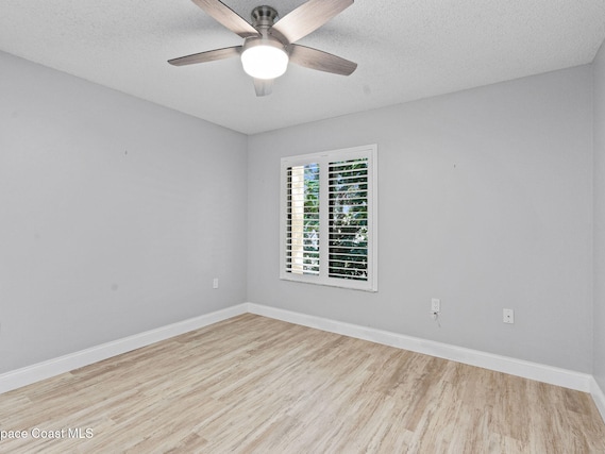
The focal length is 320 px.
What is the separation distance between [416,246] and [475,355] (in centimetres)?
108

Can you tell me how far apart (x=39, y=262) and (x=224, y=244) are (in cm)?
199

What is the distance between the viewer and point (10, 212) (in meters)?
2.32

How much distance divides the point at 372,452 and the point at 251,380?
1102 mm

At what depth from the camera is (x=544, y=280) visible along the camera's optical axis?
105 inches

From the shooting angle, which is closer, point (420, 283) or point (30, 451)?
point (30, 451)

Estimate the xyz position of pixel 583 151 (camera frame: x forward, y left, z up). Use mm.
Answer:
(2544, -2117, 571)

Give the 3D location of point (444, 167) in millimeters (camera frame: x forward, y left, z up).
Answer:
(3123, -1340, 562)

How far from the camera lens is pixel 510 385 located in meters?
2.58

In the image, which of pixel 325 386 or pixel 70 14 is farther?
pixel 325 386

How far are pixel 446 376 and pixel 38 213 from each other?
3527mm

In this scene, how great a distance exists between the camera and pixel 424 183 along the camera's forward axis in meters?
3.24

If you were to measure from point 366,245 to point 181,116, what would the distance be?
2.50 meters

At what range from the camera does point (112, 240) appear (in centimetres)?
297

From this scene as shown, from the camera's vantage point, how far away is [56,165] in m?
2.57

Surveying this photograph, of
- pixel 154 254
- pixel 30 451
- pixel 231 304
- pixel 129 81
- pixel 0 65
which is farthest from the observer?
pixel 231 304

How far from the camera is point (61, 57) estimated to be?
7.79 ft

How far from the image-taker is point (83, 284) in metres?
2.75

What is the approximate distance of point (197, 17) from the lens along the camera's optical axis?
1.92m

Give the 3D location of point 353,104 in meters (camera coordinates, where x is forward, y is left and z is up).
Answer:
(3.39, -0.52, 1.27)

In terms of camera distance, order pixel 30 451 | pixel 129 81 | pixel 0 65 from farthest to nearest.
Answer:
pixel 129 81 → pixel 0 65 → pixel 30 451

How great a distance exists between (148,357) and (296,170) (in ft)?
8.54

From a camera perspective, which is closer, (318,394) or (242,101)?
(318,394)
